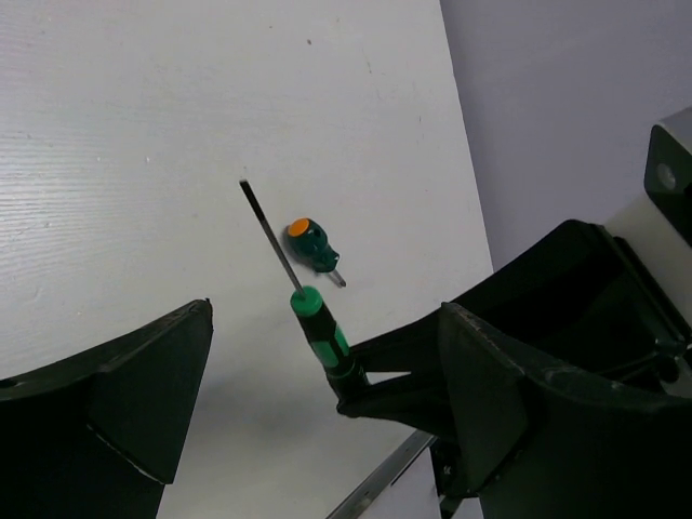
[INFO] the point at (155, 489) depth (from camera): 11 cm
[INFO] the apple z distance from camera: not in view
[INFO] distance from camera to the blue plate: no blue plate visible
